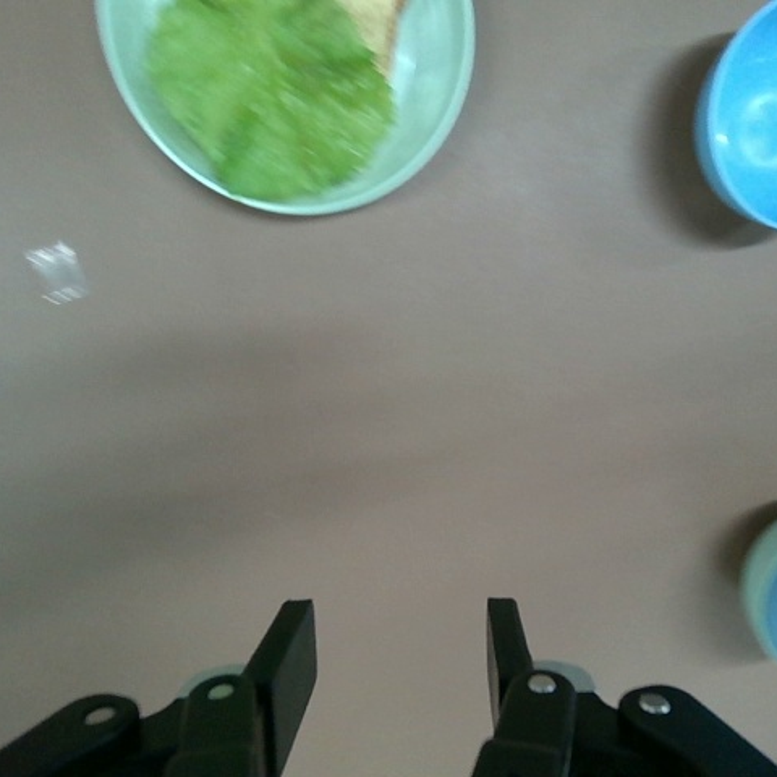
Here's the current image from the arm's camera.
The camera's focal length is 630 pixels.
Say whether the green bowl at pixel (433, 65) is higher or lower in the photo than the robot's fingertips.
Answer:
higher
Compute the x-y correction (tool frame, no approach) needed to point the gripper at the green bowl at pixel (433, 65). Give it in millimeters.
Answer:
5 millimetres to the right, 239 millimetres up
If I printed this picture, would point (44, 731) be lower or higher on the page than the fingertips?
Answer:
lower
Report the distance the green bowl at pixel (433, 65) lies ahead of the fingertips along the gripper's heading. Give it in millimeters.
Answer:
228 millimetres
